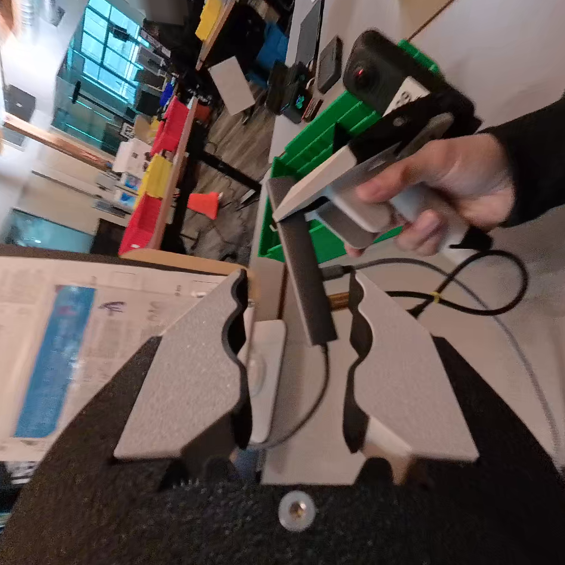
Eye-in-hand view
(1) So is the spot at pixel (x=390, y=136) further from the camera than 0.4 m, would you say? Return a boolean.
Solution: false
